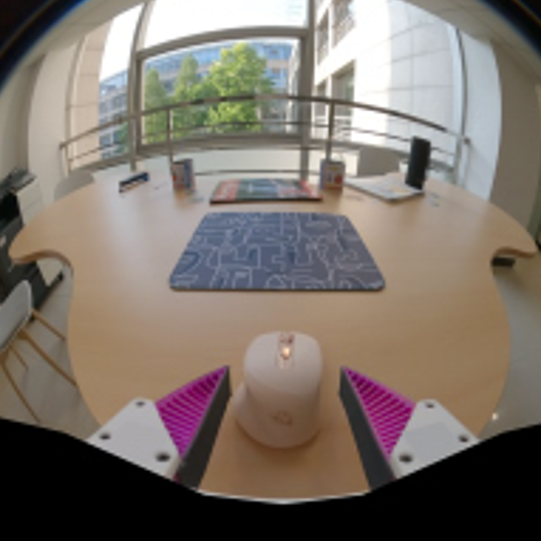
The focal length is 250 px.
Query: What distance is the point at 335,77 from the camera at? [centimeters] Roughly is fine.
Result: 162 centimeters.
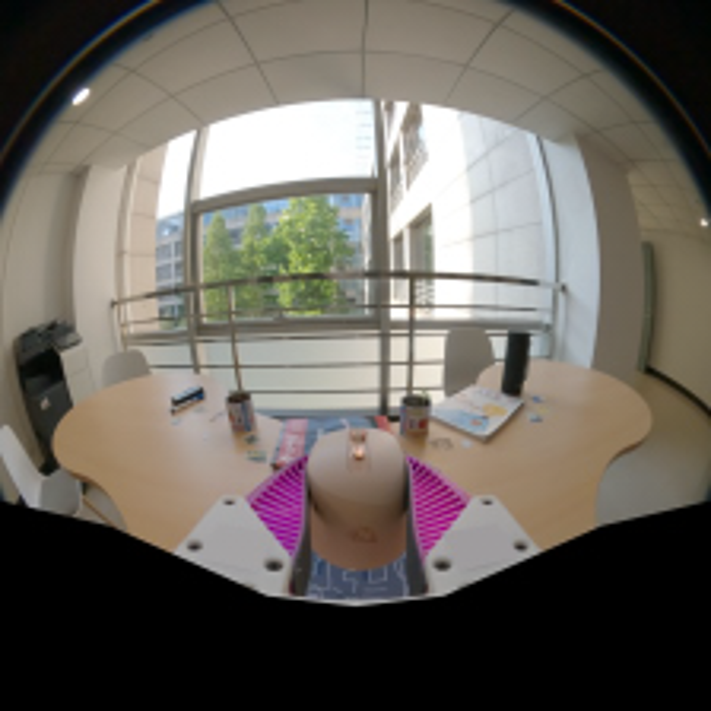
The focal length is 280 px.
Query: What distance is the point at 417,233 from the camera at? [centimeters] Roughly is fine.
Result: 238 centimeters.
